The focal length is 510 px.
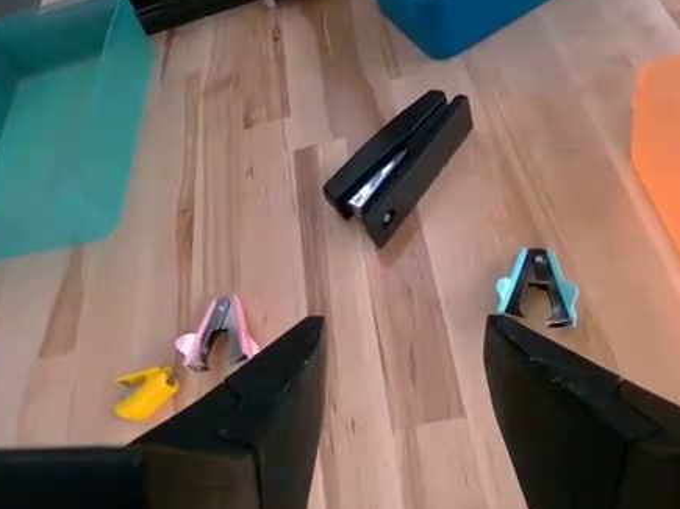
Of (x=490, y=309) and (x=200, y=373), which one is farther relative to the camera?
(x=200, y=373)

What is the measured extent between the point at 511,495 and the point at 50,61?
0.610 m

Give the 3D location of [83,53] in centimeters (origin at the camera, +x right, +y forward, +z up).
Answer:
(-27.8, 55.8, 21.9)

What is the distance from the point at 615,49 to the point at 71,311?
0.468m

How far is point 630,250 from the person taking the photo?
0.989 ft

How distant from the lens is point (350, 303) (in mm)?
339

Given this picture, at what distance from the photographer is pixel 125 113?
1.524 feet

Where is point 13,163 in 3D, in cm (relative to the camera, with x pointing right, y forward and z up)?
(-32.5, 51.6, 9.1)

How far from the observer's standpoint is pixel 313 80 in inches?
17.79

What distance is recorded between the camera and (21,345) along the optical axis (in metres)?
0.401

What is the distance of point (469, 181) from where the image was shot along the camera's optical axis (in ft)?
1.172

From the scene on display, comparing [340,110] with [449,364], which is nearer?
[449,364]

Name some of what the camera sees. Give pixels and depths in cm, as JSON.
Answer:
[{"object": "black stapler", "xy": [399, 164], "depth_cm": 35.0}, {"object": "teal staple remover", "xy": [540, 284], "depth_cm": 29.5}]

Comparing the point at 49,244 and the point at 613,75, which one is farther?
the point at 49,244

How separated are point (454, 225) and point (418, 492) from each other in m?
0.169

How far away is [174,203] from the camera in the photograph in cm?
42.8

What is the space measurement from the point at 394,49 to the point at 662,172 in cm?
24.1

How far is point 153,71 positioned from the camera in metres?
0.524
